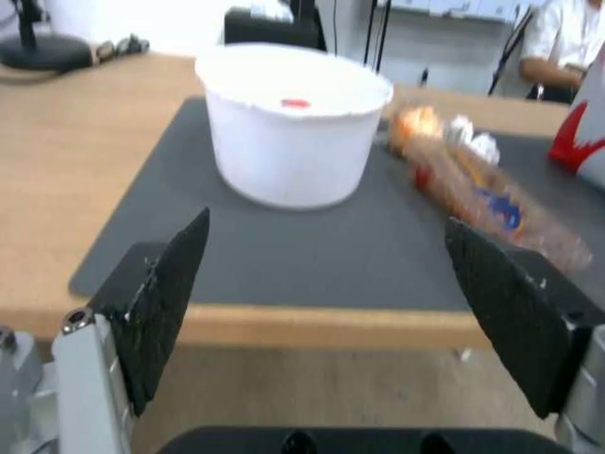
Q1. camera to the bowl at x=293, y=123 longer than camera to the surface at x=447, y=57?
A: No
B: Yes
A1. A

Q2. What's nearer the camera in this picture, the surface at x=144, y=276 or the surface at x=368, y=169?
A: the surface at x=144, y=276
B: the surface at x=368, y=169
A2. A

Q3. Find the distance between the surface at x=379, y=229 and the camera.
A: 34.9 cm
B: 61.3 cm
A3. A

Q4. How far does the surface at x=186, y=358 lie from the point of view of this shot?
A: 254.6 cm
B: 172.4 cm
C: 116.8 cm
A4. C

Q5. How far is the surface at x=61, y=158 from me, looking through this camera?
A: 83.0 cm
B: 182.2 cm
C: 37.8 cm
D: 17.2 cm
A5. C

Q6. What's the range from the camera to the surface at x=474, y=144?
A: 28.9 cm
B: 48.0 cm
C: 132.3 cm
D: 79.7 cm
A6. B

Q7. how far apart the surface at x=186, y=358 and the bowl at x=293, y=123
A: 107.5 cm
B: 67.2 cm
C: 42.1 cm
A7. A

